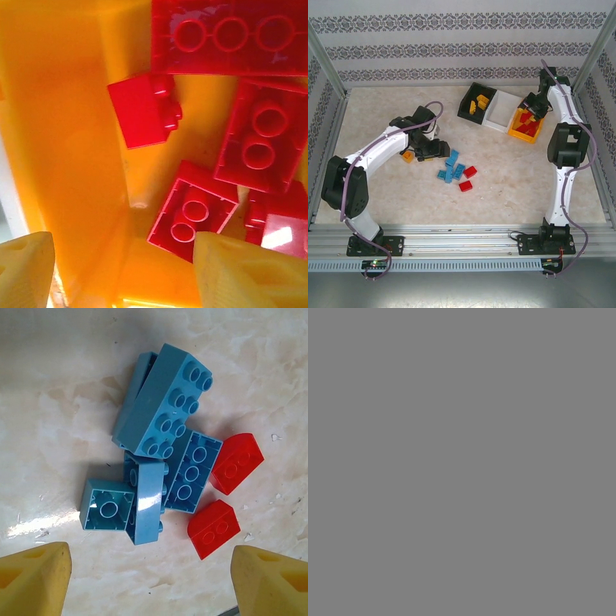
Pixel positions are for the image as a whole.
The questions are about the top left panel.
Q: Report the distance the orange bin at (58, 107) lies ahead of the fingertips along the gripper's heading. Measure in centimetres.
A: 3.7 cm
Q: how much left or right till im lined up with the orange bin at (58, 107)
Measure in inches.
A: left 1.0 in
